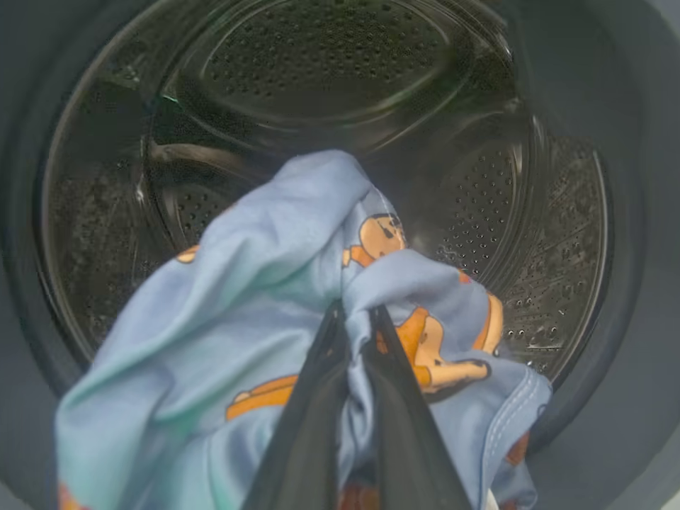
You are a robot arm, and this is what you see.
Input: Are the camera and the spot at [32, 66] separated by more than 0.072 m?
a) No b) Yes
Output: b) Yes
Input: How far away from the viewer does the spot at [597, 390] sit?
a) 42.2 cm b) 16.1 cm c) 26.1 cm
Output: b) 16.1 cm
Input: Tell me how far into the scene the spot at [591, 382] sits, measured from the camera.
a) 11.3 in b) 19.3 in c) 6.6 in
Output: c) 6.6 in
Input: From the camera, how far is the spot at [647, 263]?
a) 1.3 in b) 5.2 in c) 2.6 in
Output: b) 5.2 in
